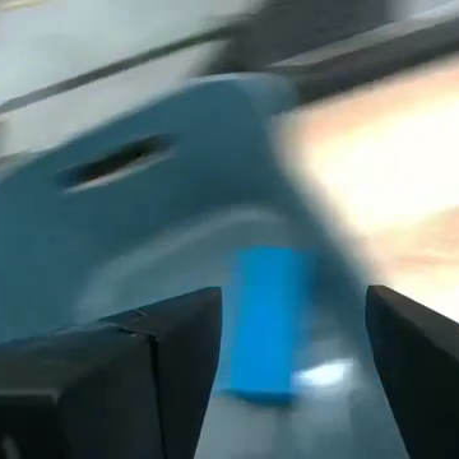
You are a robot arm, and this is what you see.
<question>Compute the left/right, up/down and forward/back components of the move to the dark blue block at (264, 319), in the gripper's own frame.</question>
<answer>left by 0.006 m, down by 0.040 m, forward by 0.058 m</answer>
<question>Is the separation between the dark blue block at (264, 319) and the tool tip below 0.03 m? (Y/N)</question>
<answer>N</answer>
